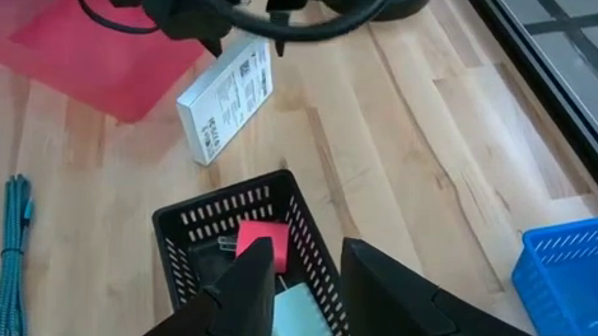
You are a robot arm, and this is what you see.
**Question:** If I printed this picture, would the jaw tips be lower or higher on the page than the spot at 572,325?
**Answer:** In the picture, the jaw tips appear higher than the spot at 572,325.

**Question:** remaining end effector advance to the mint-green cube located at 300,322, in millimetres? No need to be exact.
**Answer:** 147 millimeters.

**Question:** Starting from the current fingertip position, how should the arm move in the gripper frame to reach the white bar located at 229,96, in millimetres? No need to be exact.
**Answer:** Left by 53 millimeters, up by 1 millimeter and forward by 290 millimeters.

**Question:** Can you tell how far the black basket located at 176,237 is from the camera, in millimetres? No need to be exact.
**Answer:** 338 millimeters.

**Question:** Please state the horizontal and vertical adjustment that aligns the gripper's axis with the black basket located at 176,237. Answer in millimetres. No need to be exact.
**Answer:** To center the black basket located at 176,237 on the tool axis, the gripper moves 92 millimeters to the left and 100 millimeters down.

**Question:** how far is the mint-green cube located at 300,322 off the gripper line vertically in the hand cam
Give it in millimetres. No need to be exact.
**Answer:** Down by 138 millimeters.

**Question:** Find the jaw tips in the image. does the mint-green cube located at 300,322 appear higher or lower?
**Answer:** In the image, the mint-green cube located at 300,322 appears lower than the jaw tips.

